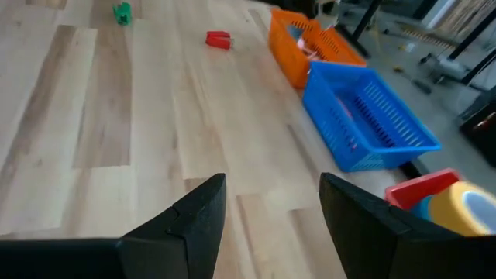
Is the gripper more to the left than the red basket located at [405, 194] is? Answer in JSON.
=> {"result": true}
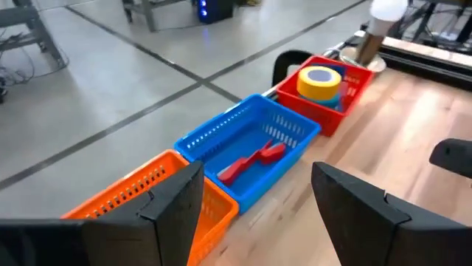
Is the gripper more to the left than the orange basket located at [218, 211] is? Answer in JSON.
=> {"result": false}
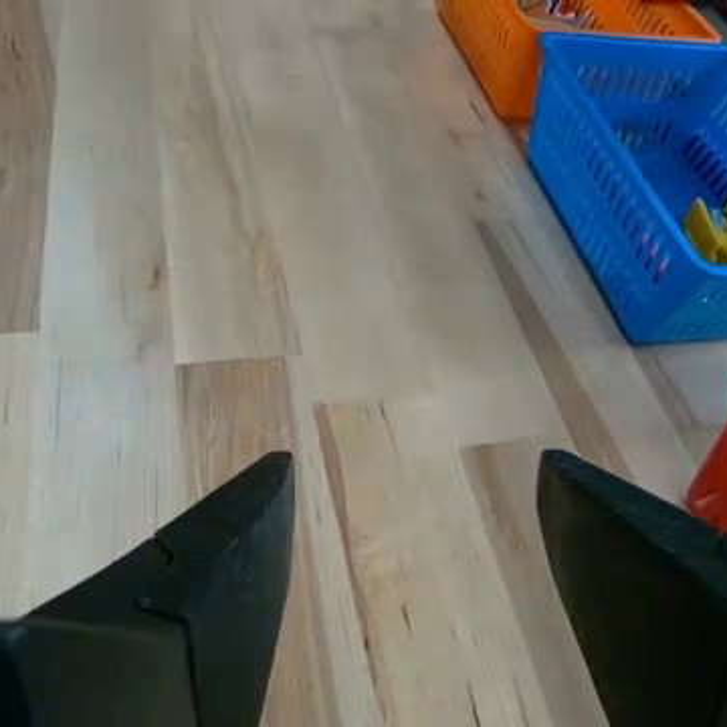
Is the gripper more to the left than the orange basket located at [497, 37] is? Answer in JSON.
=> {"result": true}
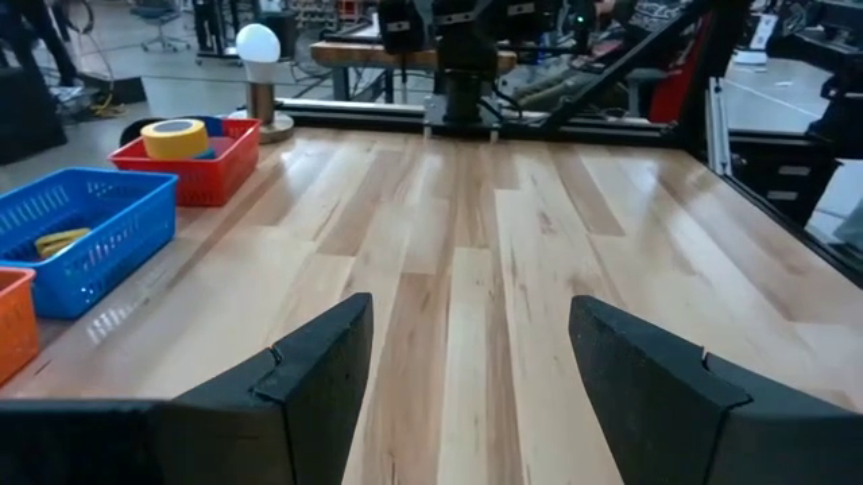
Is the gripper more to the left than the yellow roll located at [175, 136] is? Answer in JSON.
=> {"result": false}
